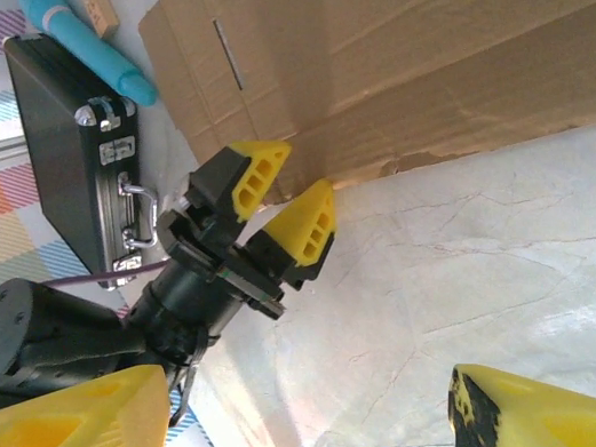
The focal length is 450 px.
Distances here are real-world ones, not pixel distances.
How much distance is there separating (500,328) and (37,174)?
0.64 meters

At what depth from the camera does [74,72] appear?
1.616 feet

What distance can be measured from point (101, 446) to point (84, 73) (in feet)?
1.68

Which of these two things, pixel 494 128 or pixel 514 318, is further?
pixel 514 318

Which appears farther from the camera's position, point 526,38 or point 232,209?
point 232,209

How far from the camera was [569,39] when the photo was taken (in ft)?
0.64

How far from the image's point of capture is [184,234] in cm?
26.3

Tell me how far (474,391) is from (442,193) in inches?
8.04

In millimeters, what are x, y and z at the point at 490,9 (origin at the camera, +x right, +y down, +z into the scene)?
(92, -102, 211)

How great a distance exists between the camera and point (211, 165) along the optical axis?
0.29 meters

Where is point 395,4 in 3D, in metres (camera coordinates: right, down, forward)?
(0.053, -0.121, 0.244)

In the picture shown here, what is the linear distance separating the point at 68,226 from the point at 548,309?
61.7 cm

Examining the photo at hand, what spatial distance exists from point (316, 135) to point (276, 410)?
37.4 cm

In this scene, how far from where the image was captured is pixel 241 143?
28.7cm

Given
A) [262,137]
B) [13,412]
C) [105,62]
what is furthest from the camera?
[105,62]

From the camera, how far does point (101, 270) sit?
616 mm

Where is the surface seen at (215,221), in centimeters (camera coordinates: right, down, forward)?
(-4.7, -0.1, 25.6)

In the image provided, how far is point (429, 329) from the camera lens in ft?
1.05

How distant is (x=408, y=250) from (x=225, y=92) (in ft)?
0.66

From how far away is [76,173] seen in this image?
0.53 m

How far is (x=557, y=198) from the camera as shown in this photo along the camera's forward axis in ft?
0.74

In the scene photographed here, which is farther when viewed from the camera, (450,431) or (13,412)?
(450,431)

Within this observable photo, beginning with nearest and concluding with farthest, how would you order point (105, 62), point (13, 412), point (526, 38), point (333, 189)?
point (13, 412), point (526, 38), point (333, 189), point (105, 62)
